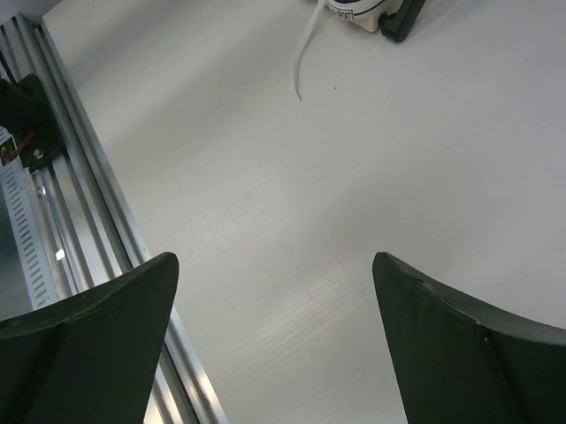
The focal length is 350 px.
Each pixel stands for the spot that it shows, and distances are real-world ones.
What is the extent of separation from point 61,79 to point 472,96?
616mm

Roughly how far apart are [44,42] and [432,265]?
751 mm

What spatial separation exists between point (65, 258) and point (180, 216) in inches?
6.80

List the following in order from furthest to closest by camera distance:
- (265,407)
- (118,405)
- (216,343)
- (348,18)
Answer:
(348,18) > (216,343) > (265,407) > (118,405)

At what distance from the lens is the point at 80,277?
1.395ft

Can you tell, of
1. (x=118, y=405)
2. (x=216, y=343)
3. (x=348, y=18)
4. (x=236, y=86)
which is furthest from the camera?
(x=236, y=86)

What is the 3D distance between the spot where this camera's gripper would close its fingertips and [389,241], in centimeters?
20.9

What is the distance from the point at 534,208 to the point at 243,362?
30.1 cm

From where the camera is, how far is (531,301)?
281 mm

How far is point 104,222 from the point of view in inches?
17.48

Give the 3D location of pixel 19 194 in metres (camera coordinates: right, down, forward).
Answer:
(-0.391, -0.030, 0.508)

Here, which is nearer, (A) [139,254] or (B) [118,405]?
(B) [118,405]

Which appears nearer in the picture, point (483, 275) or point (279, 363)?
point (483, 275)

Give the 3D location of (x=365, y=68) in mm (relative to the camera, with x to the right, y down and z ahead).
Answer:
(96, -171, 401)

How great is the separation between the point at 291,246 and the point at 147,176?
22.1 cm

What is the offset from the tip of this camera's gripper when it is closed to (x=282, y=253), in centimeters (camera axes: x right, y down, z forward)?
(0.3, 2.0, 20.9)

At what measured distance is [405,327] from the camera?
0.365ft

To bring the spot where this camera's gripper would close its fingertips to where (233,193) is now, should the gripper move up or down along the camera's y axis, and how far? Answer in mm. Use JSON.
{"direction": "up", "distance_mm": 45}

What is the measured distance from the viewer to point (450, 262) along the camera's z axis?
308mm

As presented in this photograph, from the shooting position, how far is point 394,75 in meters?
0.387

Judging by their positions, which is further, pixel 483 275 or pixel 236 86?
pixel 236 86

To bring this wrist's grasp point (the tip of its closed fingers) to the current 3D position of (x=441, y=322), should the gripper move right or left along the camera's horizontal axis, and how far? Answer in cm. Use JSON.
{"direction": "right", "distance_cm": 4.4}

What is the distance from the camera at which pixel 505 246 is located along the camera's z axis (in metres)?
0.300

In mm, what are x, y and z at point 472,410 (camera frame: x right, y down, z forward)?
(41, 42, 74)

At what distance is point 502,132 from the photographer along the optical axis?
1.089ft

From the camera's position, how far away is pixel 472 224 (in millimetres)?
313

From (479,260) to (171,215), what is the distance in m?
0.329
